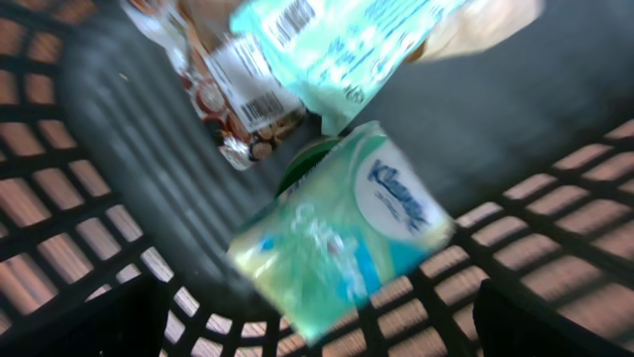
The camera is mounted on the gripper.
Operator: For this frame, decide whether the end effector is aligned with the barcode at <264, 107> to within 1 inch.
(A) Yes
(B) No
Robot: (B) No
Operator: From the tips of the fingers, how far is it to the teal packet at <353, 226>?
(A) 2.4 inches
(B) 1.2 inches
(C) 0.6 inches
Robot: (B) 1.2 inches
Operator: Determine the axial distance between the fingertips and the barcode at <264, 107>.
(A) 2.4 inches
(B) 4.6 inches
Robot: (B) 4.6 inches
